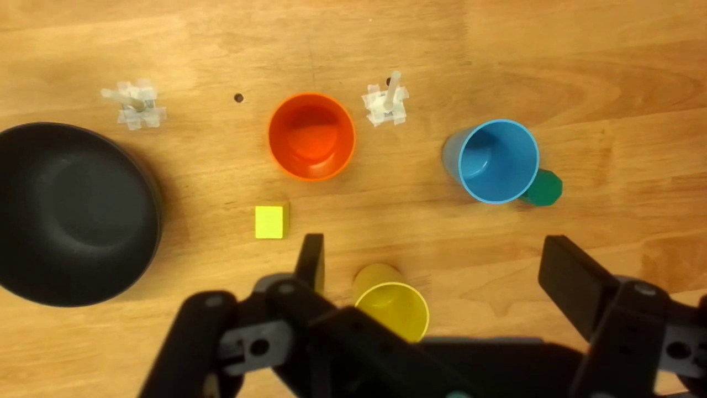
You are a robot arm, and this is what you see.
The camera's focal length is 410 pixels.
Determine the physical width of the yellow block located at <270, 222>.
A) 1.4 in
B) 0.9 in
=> A
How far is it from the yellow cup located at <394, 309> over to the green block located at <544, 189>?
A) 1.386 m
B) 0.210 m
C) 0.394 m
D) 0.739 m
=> B
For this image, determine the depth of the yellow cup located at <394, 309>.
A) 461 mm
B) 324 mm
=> A
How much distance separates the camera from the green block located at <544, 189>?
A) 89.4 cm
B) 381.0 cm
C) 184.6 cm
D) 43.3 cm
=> D
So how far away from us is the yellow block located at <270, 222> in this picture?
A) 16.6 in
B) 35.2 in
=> A
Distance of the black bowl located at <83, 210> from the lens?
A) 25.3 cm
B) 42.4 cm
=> B
